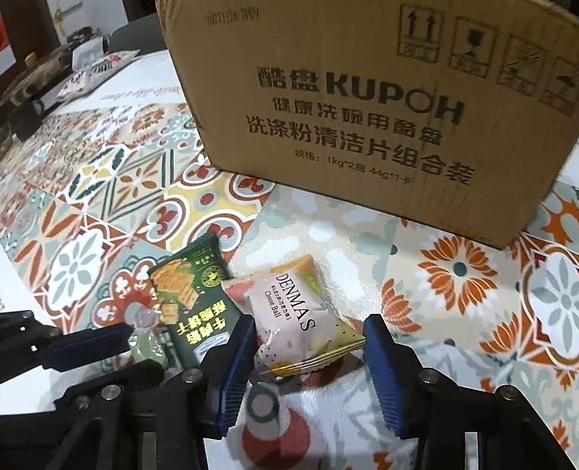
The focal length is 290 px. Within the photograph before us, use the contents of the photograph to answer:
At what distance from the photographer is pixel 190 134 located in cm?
27.6

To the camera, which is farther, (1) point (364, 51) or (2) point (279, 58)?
(2) point (279, 58)

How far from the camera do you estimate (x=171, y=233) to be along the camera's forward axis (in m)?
0.20

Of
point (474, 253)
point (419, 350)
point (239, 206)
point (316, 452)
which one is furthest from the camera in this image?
point (239, 206)

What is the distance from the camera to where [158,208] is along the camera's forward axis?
214 millimetres

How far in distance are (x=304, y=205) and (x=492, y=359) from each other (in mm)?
154

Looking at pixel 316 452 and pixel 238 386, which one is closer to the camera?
pixel 238 386

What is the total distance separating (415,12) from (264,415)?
0.614 feet

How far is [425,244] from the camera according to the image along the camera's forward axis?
164mm

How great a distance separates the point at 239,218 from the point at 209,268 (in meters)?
0.05

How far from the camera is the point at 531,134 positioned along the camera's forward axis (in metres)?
0.09

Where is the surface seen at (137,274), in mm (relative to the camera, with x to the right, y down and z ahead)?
(-106, 26, 179)

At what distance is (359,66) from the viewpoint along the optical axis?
10.7 centimetres

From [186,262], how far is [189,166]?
110 millimetres

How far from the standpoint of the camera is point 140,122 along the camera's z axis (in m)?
0.32

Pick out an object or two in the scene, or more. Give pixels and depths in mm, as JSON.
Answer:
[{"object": "cracker packet", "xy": [195, 301], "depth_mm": 148}, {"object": "brown cardboard box", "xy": [376, 120], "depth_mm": 127}]

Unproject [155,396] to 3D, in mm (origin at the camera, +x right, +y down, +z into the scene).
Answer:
(-40, 46, 67)

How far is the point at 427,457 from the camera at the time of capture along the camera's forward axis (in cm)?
4.3
